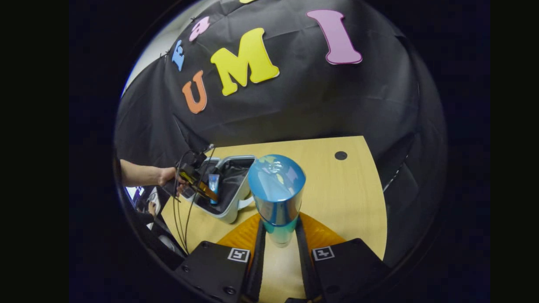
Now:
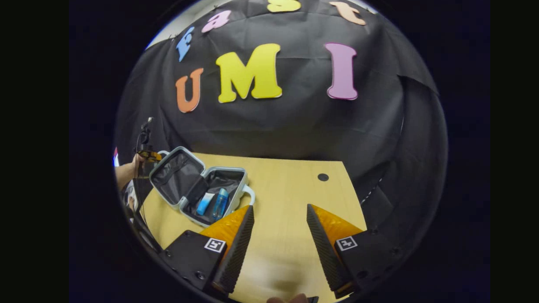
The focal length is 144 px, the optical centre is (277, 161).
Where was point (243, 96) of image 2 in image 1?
[244, 84]
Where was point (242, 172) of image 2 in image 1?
[252, 160]
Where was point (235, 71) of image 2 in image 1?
[230, 64]
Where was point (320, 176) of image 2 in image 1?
[337, 154]
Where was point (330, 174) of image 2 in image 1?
[348, 151]
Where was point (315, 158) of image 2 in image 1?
[332, 135]
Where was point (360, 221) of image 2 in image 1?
[381, 206]
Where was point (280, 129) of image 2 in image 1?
[288, 108]
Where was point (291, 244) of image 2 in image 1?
hidden
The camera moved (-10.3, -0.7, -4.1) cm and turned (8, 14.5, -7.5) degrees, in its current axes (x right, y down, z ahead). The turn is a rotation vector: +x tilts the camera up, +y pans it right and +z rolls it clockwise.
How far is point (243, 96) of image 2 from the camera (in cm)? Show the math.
Same point in image 1: (244, 84)
Lens distortion: too large to triangulate
Depth by eye: about 65.4 cm
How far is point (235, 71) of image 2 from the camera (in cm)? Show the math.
Same point in image 1: (230, 64)
Lens distortion: too large to triangulate
Depth by eye: about 57.6 cm
